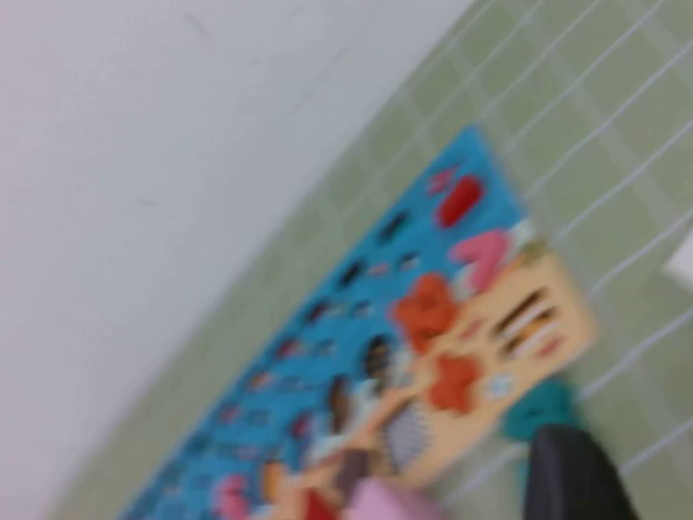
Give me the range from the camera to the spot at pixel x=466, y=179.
Roughly 484 millimetres.
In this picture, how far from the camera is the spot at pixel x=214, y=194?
Roughly 634 millimetres.
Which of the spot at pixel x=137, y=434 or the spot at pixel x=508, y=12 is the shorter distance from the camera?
The spot at pixel x=508, y=12.
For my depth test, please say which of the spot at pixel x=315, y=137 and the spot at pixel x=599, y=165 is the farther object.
The spot at pixel x=315, y=137.
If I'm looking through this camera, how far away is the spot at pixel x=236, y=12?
Roughly 544 millimetres.
